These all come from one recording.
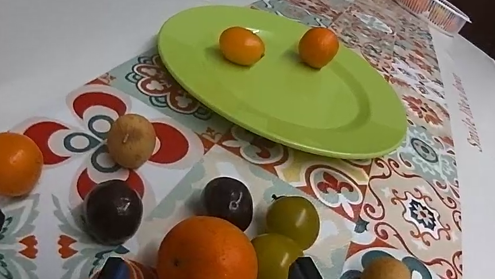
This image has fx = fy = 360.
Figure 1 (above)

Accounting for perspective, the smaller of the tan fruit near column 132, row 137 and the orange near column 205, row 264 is the tan fruit.
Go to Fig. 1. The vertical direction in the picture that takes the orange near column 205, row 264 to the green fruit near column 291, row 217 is up.
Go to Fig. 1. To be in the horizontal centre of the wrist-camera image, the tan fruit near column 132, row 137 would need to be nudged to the right.
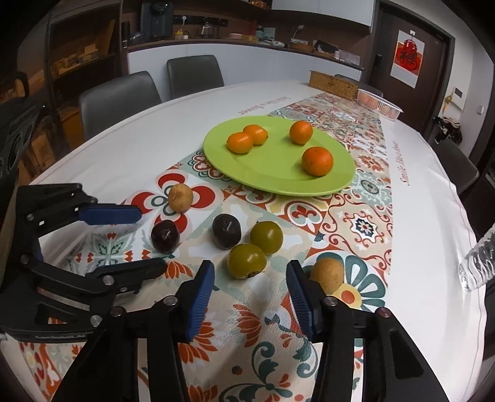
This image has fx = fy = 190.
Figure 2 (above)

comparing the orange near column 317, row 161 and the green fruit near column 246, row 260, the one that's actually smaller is the green fruit.
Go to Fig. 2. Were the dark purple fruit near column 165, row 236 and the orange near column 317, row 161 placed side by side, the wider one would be the orange.
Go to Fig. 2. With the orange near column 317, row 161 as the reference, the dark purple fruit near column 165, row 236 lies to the left in the picture.
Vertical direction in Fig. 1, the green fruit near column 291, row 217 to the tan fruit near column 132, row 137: up.
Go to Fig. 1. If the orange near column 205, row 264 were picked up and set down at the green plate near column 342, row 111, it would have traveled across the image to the right.
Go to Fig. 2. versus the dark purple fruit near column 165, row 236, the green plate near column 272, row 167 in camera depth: farther
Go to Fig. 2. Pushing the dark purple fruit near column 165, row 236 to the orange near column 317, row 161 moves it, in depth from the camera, farther
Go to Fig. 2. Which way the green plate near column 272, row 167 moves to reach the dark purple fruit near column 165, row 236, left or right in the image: left.
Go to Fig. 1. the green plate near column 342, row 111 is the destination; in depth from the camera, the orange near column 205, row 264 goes farther
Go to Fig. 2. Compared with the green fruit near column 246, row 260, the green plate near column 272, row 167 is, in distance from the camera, farther.
